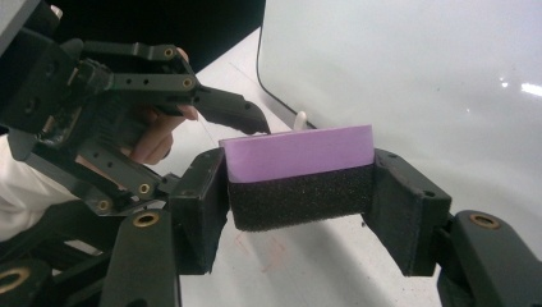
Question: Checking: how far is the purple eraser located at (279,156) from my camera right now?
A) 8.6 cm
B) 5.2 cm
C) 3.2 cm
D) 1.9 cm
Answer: A

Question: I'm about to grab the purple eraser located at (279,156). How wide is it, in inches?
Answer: 0.5 in

